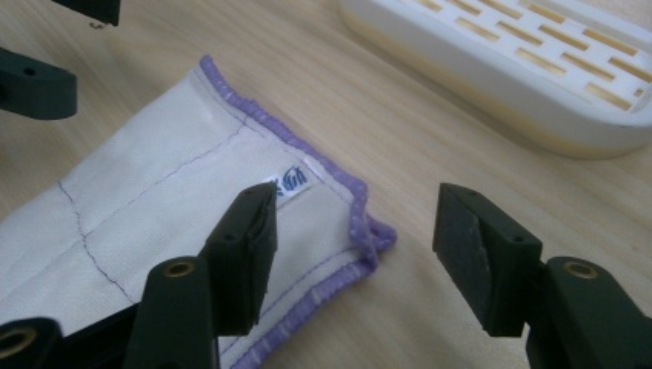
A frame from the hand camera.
Prompt: What's the distance from my viewpoint to the surface at (122, 334)? Measure in millimetres. Format: JSON
Response: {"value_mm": 61}

Prompt: What's the distance from my viewpoint to the surface at (623, 34)? Measure in millimetres. Format: JSON
Response: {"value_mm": 143}

Prompt: What's the distance from my viewpoint to the surface at (34, 152)? Measure in millimetres. Format: JSON
Response: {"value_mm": 174}

Prompt: What's the distance from my viewpoint to the surface at (372, 148)? Measure in millimetres. Format: JSON
Response: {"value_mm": 151}

Prompt: What's the distance from my viewpoint to the small blue label @ (288, 183)? Measure in millimetres. Format: JSON
Response: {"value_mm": 123}

Prompt: What's the distance from my viewpoint to the surface at (225, 245)? Measure in millimetres. Format: JSON
Response: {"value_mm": 68}

Prompt: Is the distance from the camera to the surface at (116, 62) smaller than the distance from the camera to the surface at (592, 248)? Format: JSON
Response: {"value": false}

